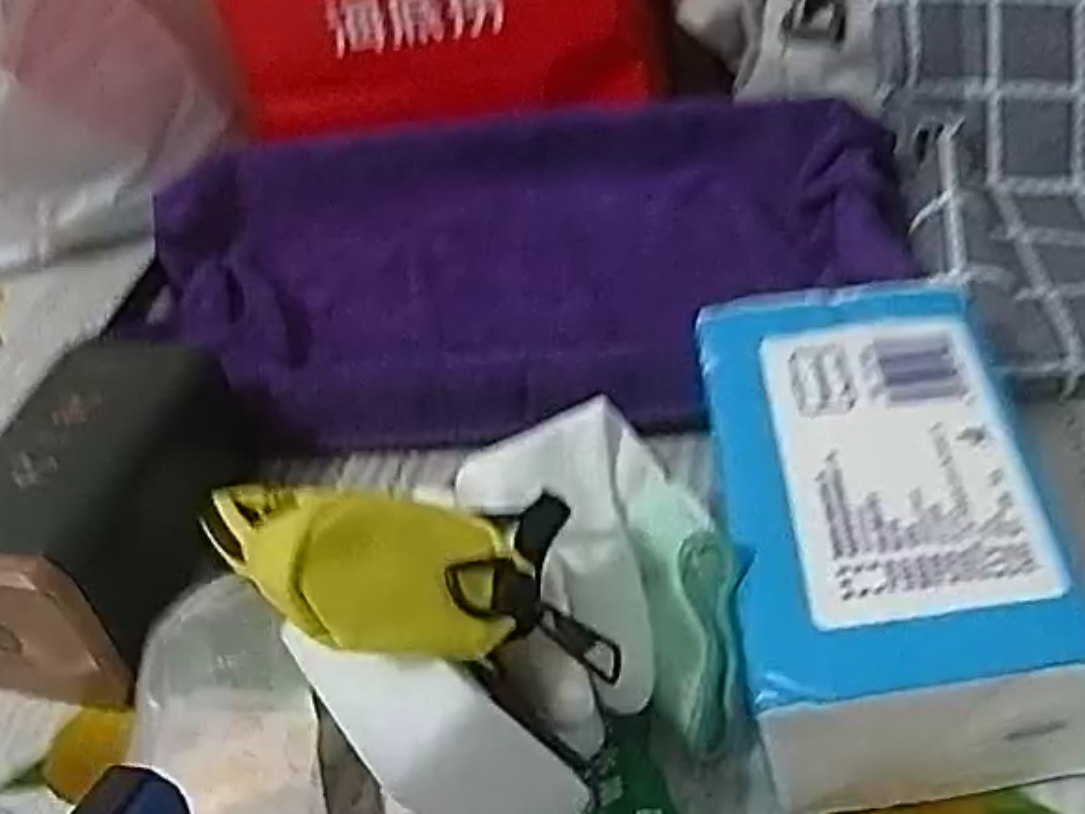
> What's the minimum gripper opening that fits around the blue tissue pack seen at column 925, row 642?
8 cm
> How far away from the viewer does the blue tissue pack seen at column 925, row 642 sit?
27 cm
